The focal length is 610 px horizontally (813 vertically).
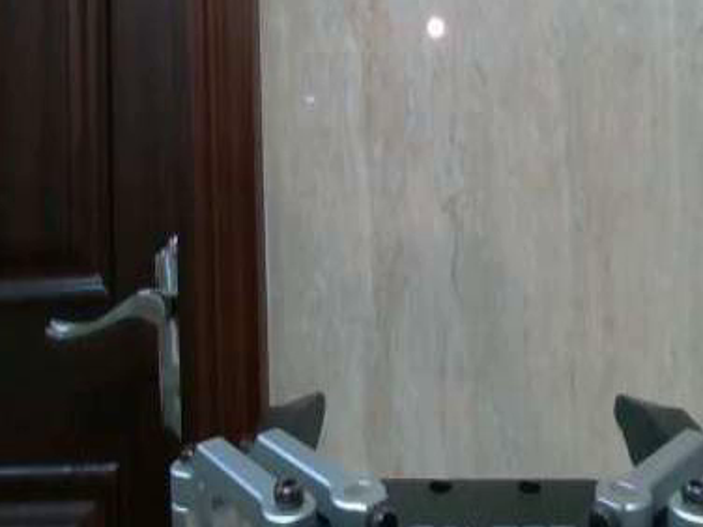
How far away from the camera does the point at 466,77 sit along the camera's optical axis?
46.6 centimetres

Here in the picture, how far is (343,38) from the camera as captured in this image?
0.48m

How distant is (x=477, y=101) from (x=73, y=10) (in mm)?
418

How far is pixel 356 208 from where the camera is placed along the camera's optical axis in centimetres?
48.6

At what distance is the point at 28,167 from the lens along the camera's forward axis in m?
0.65

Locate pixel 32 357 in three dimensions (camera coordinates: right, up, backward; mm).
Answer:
(-307, -68, -647)

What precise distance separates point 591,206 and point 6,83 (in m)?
0.57

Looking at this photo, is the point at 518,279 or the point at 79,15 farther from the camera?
the point at 79,15

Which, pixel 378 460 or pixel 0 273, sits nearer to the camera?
pixel 378 460

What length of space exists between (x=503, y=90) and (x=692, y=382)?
223 mm

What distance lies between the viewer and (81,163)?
2.087 feet

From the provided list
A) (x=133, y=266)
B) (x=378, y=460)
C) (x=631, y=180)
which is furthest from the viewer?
(x=133, y=266)

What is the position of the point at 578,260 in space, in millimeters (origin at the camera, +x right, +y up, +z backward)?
(176, 1, -452)

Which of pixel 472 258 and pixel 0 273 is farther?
pixel 0 273

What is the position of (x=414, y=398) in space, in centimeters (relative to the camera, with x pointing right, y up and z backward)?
(5.0, -7.9, -48.0)

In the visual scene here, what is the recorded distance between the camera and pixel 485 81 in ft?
1.52

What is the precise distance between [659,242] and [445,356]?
17.8 centimetres

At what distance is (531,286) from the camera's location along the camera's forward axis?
0.46 metres

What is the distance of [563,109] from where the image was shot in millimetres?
452

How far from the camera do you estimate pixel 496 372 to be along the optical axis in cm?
46.7

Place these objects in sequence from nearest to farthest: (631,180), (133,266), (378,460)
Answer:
1. (631,180)
2. (378,460)
3. (133,266)

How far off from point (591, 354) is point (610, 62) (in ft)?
0.56

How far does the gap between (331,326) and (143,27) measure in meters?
0.31
